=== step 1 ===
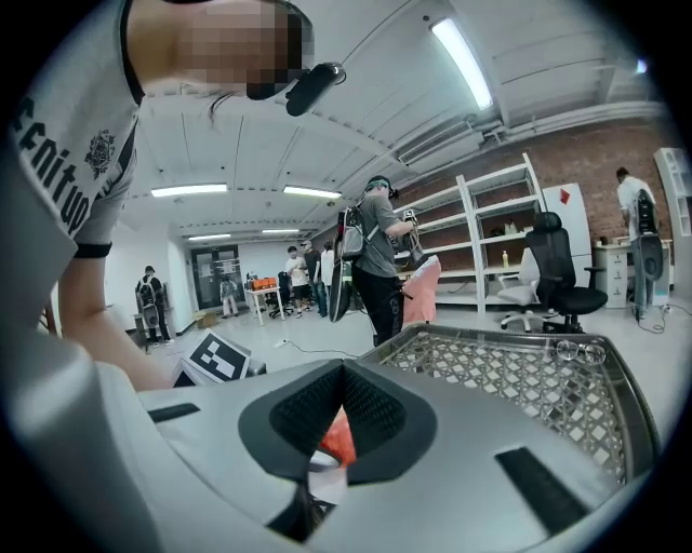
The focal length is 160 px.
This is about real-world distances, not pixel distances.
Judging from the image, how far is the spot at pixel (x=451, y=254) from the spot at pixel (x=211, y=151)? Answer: About 384 cm
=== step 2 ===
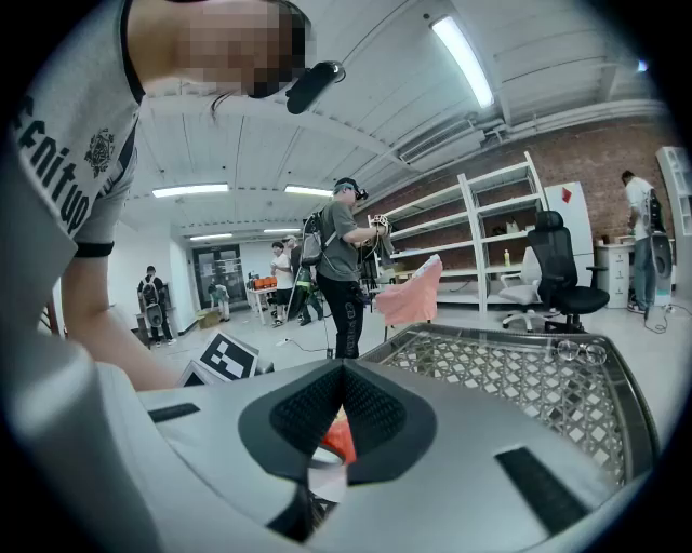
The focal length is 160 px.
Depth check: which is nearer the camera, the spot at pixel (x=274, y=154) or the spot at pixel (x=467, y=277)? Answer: The spot at pixel (x=274, y=154)
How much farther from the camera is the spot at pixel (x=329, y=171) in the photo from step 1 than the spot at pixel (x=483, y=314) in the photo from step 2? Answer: 93 cm
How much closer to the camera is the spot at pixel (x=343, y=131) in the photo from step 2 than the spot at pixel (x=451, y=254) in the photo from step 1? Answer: 72 cm
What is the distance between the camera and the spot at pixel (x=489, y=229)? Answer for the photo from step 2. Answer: About 181 cm
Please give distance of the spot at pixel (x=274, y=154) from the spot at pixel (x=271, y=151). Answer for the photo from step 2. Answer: About 8 cm
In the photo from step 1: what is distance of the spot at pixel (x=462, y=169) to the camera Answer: About 201 cm
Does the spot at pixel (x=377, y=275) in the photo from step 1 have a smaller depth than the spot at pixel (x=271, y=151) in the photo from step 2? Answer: Yes
